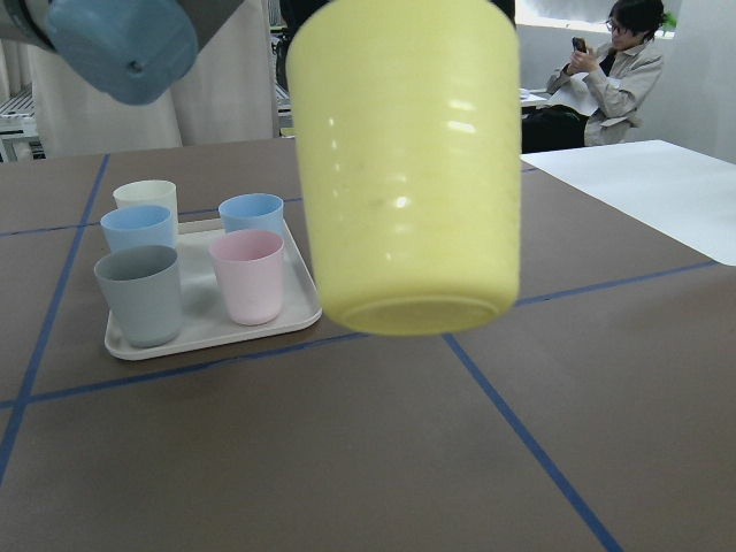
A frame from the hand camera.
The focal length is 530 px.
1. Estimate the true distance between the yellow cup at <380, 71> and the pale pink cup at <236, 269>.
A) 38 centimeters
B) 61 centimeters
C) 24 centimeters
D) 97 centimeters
A) 38 centimeters
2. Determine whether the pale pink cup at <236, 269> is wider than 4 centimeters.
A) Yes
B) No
A) Yes
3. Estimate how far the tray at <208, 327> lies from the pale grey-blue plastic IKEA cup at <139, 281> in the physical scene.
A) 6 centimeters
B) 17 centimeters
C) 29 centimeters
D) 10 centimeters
D) 10 centimeters
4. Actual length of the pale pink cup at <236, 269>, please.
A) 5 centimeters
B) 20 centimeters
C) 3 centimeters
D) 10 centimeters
D) 10 centimeters
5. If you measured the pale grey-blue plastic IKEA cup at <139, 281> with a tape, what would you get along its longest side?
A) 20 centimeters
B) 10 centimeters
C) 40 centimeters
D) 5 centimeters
B) 10 centimeters
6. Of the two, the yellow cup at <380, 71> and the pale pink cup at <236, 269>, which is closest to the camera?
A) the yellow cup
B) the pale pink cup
A) the yellow cup
